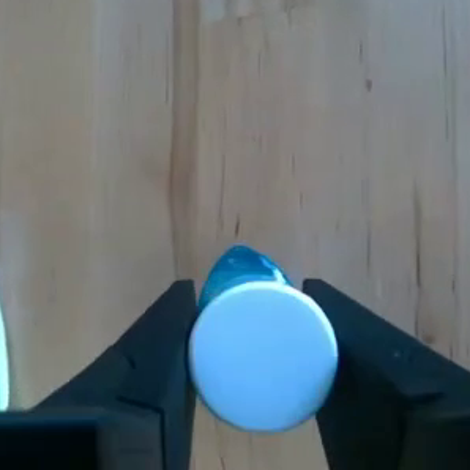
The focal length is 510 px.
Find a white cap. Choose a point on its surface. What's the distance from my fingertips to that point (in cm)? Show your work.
Where the fingertips would meet: pixel (255, 297), depth ≈ 10.9 cm
White cap: pixel (262, 354), depth ≈ 7.8 cm
Forward = object depth - fingertip depth = 7.8 - 10.9 = -3.1 cm
Right of the fingertips ≈ -0.2 cm
Down from the fingertips ≈ 0.3 cm
Total distance = √(forward² + right² + down²) = √((-3.1)² + (-0.2)² + 0.3²) = 3.1 cm
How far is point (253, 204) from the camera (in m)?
0.17
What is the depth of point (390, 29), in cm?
15.5
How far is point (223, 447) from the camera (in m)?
0.16
